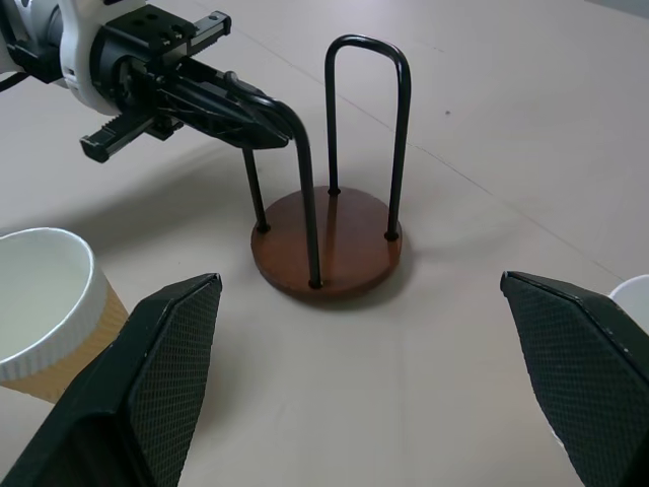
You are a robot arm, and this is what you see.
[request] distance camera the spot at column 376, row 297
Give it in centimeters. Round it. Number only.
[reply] 26
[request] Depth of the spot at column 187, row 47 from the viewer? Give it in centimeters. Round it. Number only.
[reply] 23
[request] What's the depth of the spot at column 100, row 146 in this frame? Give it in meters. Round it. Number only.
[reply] 0.20
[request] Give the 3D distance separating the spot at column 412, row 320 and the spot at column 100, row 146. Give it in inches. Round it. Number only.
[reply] 8
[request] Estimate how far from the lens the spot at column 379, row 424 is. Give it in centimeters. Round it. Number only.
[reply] 21
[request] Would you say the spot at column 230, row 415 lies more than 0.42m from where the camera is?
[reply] no
